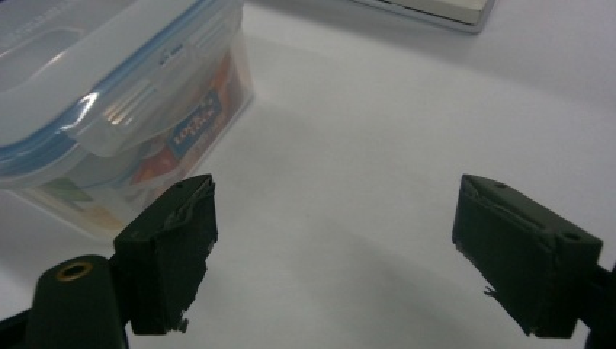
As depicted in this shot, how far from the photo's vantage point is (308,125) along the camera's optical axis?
0.592 feet

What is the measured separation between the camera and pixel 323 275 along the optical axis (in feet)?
0.450

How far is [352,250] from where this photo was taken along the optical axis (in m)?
0.142

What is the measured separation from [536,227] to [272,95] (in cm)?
15.9

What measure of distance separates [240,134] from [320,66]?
72 mm

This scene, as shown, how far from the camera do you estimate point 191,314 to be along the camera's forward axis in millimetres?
131

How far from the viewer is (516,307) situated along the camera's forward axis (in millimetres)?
73

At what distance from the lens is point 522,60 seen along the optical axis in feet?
0.650

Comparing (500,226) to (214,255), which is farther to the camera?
(214,255)

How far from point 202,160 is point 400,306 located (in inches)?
4.76

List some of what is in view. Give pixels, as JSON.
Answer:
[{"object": "box", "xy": [109, 109]}]

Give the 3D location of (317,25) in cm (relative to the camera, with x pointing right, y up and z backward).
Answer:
(0.8, 11.0, -23.2)

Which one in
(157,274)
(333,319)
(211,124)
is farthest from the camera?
(211,124)

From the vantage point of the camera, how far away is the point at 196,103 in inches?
5.81

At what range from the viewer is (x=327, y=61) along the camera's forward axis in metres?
0.209

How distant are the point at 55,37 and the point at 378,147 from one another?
249 millimetres

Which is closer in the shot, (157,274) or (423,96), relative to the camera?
(157,274)

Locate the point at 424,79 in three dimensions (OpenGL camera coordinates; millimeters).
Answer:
(73, 59, -194)
